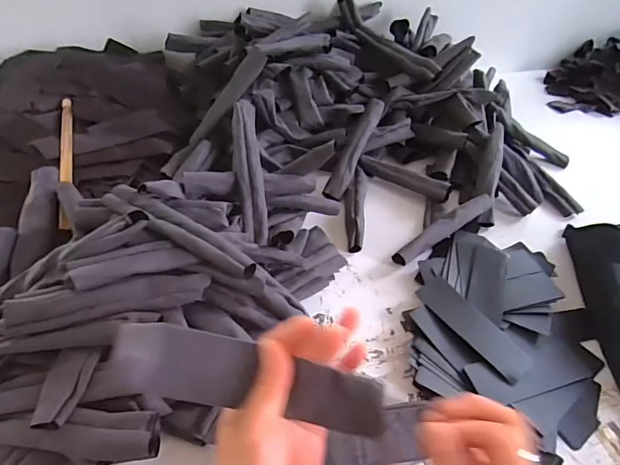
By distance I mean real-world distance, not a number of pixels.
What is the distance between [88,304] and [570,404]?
0.516 metres

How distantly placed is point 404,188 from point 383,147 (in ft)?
0.323

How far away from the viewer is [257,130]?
0.715 meters

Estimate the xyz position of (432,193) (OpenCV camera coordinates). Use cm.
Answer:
(20.0, -6.3, 66.1)

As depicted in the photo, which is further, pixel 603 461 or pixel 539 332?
pixel 539 332

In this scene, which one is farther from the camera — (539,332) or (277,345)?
(539,332)

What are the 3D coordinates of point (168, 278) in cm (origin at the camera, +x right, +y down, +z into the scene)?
(-14.6, 4.8, 43.2)

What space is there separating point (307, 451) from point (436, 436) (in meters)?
0.088

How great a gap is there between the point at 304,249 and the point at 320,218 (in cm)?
10.4

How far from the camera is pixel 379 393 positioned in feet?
0.898

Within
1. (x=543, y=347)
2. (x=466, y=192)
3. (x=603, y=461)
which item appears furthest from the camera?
(x=466, y=192)

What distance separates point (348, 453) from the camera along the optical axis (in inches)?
14.87

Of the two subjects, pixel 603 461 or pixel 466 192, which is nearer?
pixel 603 461

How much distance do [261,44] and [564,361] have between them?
644 mm

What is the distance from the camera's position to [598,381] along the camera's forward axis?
0.469m

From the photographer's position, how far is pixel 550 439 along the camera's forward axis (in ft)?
1.347

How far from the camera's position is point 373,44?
78.2 cm

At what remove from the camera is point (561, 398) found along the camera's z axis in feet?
1.458

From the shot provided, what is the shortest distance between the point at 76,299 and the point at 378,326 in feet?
1.091

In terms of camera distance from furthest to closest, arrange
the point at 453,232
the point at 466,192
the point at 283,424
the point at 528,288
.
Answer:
the point at 466,192 > the point at 453,232 > the point at 528,288 > the point at 283,424

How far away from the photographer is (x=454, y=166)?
0.706 metres

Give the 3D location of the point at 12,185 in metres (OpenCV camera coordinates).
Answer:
(-0.394, -0.063, 0.564)

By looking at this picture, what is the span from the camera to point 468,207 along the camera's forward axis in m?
0.605
